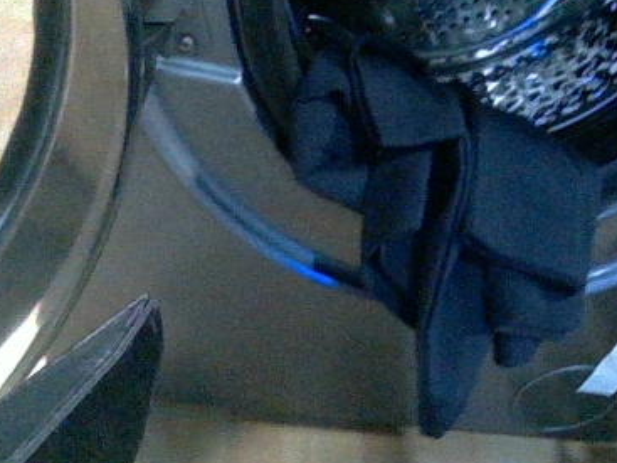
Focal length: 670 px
extra camera distance pixel 523,270 compared to pixel 121,106 (millimeters): 148
extra camera distance pixel 592,297 compared to the clothes at 439,209 (millimeters): 141
extra camera distance pixel 522,433 compared to pixel 123,149 (millimeters): 438
measured distance pixel 592,297 to the clothes at 439,209 (millimeters): 224
pixel 427,280 depth (from camera) (millimeters): 412
pixel 532,211 distance to camera (millimeters): 424
